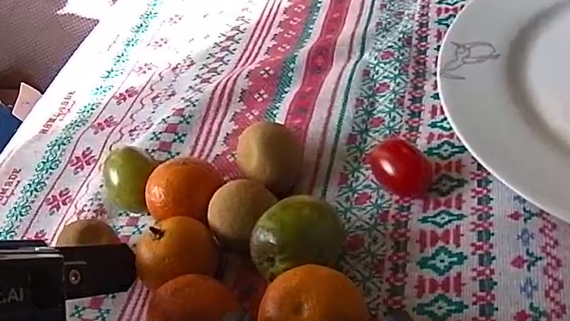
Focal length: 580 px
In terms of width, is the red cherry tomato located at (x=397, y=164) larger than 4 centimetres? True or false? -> false
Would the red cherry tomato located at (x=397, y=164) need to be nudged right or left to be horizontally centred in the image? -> left
